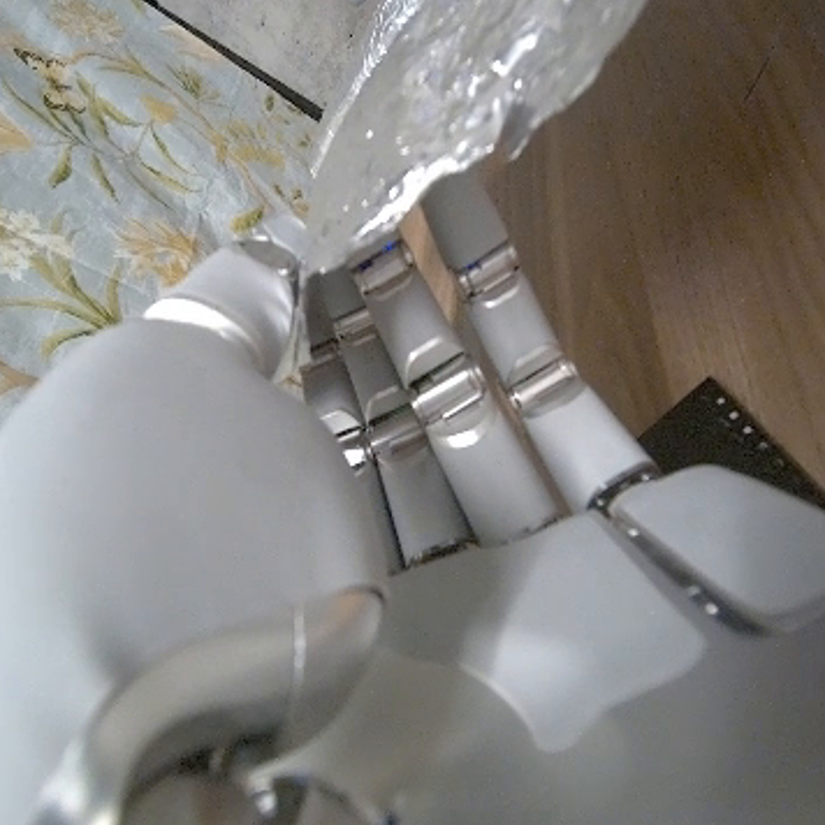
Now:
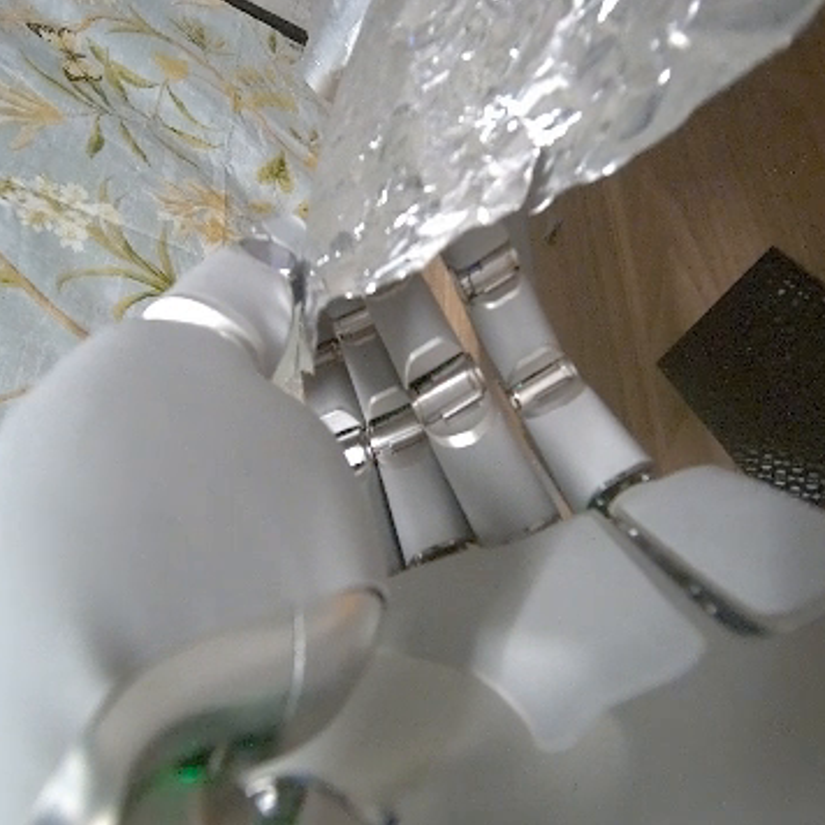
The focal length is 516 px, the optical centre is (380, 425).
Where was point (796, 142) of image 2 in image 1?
[747, 259]
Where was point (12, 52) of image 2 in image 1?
out of view
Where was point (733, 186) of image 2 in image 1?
[682, 297]
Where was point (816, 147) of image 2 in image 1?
[768, 266]
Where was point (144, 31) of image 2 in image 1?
[137, 74]
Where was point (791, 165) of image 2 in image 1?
[741, 283]
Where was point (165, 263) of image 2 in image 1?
[112, 301]
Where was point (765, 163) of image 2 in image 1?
[716, 277]
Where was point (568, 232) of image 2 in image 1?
hidden
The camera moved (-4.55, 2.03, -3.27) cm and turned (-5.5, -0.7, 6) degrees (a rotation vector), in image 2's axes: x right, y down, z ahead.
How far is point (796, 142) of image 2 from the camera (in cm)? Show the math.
In image 1: (747, 259)
Lens distortion: small, but non-square pixels can throw off triangulation
Depth ≈ 24.5 cm
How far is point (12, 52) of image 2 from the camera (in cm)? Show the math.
In image 1: out of view, so can't triangulate
Depth ≈ 51.8 cm
